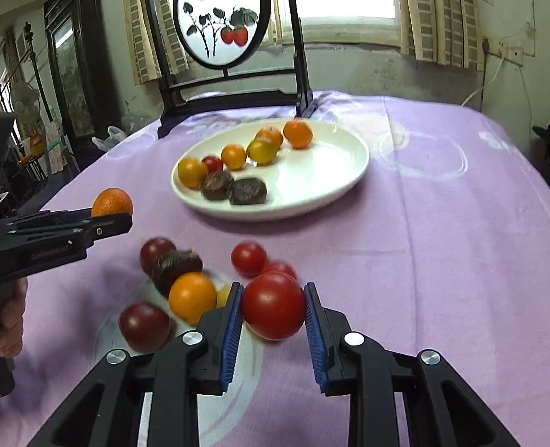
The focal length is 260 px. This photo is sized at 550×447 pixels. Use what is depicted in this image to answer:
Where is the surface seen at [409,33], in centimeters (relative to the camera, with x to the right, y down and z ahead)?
(47.9, -67.5, 63.3)

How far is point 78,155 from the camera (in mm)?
1473

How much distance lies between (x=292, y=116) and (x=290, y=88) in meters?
0.679

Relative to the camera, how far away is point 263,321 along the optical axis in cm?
10.1

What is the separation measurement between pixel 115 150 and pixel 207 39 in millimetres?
335

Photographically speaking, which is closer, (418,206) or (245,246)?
(245,246)

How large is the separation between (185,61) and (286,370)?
4.308ft

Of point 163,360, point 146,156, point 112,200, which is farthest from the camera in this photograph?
point 146,156

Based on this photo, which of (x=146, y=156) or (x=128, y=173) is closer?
(x=128, y=173)

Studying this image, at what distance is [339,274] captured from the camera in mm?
206

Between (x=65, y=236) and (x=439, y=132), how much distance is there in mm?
508

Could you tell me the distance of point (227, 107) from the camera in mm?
537

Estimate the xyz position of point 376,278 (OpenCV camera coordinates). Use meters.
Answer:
(0.083, 0.045, 0.196)

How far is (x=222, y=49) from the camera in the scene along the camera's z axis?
1.462 ft

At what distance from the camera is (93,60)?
1.023m

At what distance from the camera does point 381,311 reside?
17.3 centimetres

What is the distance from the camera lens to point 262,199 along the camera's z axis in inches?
10.48

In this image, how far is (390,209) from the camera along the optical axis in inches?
10.01

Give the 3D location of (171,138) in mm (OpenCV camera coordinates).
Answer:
(-227, -187, 510)

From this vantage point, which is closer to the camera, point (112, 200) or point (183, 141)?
point (112, 200)

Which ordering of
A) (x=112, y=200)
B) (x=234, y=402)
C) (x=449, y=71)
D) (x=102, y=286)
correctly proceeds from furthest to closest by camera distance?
(x=449, y=71) > (x=102, y=286) > (x=112, y=200) > (x=234, y=402)

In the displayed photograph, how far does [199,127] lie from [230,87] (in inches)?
29.16

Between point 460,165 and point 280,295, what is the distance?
0.337 m
